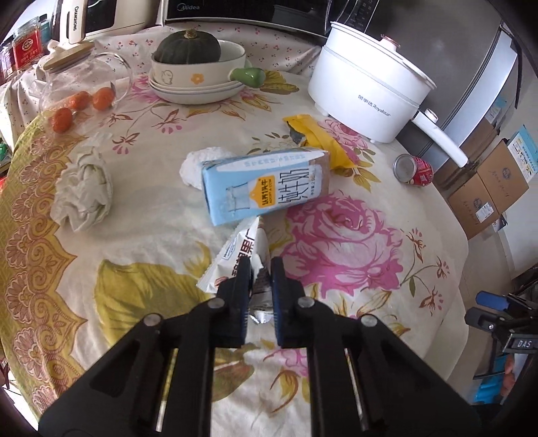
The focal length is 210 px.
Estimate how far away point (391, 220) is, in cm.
24.0
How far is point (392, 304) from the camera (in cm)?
17.3
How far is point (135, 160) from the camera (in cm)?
20.0
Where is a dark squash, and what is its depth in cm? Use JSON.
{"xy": [188, 48], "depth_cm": 20.2}
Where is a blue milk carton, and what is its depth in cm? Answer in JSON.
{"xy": [265, 186], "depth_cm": 16.7}
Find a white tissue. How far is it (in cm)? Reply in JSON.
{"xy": [194, 166], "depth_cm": 18.7}
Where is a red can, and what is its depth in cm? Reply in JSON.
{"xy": [415, 169], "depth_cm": 26.3}
